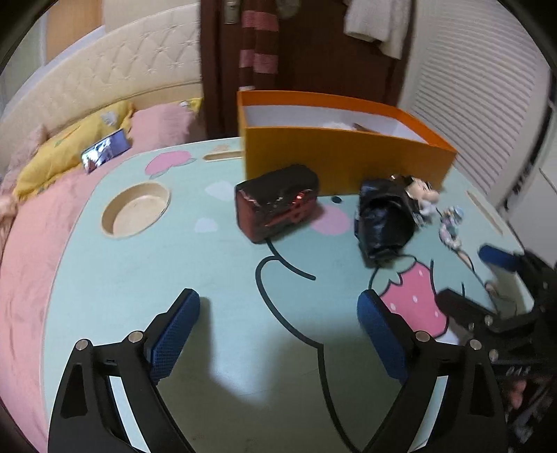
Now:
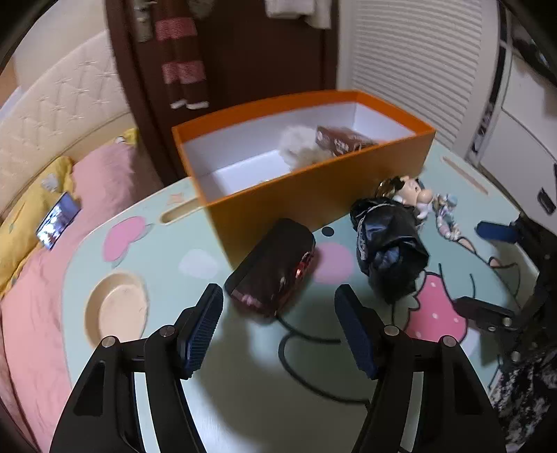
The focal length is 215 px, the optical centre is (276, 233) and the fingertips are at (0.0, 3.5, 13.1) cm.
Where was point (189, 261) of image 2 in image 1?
[215, 187]
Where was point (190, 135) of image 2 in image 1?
[251, 102]
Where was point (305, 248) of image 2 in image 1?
[308, 185]
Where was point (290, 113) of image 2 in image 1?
[339, 110]
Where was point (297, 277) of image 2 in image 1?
[294, 205]
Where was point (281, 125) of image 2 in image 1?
[327, 118]
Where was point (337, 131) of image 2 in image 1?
[369, 129]
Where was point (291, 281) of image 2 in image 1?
[287, 203]
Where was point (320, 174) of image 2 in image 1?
[340, 138]
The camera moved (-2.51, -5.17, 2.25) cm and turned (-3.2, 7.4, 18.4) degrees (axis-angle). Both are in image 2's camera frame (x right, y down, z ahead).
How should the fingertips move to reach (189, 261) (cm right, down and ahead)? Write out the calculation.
In image 1: (215, 187)
Lens distortion: small
With the camera's turn undone = (215, 187) rotated by (3.2, -7.4, -18.4) degrees = (169, 199)
Disparity in y = 199 - 261 = -62 px
Pixels from centre = 199 - 233 = -34 px
Depth = (focal length * move down - pixels from centre * move ahead) / disparity = (215 * (-5.17) - (-34) * 2.25) / (-62) = (-1111.55 - (-76.5)) / (-62) = -1035.05 / (-62) = 16.7 cm
Right of the camera ~ -7.2 cm
Down from the camera ~ 2.3 cm
From the fingertips = (right, down, depth) - fingertips = (-7.2, 2.3, 16.7) - (0.0, 3.5, 13.1) = (-7.2, -1.2, 3.6) cm
Between the fingers? no
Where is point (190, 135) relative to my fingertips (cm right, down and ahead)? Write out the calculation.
In image 1: (251, 102)
Lens distortion: too large to triangulate
Depth by eye ~ 17.9 cm
Right of the camera ~ -8.3 cm
Down from the camera ~ -9.4 cm
From the fingertips = (right, down, depth) - fingertips = (-8.3, -9.4, 17.9) - (0.0, 3.5, 13.1) = (-8.3, -12.9, 4.8) cm
Between the fingers? no
